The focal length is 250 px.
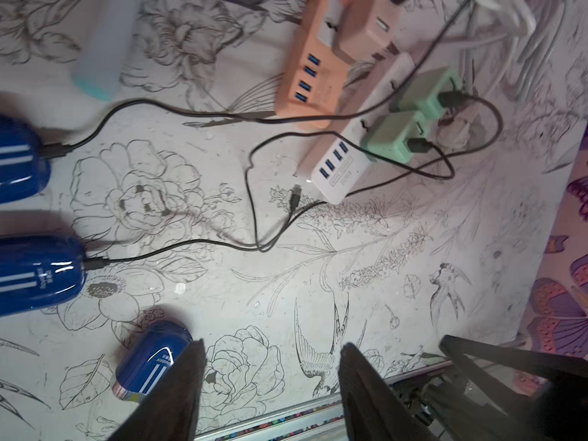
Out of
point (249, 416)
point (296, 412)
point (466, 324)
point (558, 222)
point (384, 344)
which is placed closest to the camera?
point (249, 416)

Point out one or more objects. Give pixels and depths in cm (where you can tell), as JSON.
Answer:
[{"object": "loose black cable plug", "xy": [297, 195]}, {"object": "orange power strip", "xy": [310, 76], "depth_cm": 21.9}, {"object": "mint-green plug adapter", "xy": [390, 137], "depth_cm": 22.7}]

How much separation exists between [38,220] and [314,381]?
36.2cm

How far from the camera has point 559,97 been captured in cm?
45.5

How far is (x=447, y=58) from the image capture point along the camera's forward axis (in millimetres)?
326

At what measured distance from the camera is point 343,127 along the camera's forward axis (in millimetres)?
251

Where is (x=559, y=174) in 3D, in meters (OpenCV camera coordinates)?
(0.504, -0.084, 0.517)

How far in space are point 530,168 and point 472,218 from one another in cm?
15.2

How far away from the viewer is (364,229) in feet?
1.087

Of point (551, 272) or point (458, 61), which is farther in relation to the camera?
point (551, 272)

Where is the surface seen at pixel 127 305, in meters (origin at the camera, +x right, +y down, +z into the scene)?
(-0.159, 0.076, 0.224)

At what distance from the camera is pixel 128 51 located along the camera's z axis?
7.11 inches

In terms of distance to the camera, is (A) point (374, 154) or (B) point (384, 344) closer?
(A) point (374, 154)

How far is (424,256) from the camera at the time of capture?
1.310ft

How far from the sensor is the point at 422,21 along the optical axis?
29.5cm

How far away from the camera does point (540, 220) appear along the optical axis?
0.528 metres

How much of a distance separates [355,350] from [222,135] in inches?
7.94

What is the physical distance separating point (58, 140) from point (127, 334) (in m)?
0.173
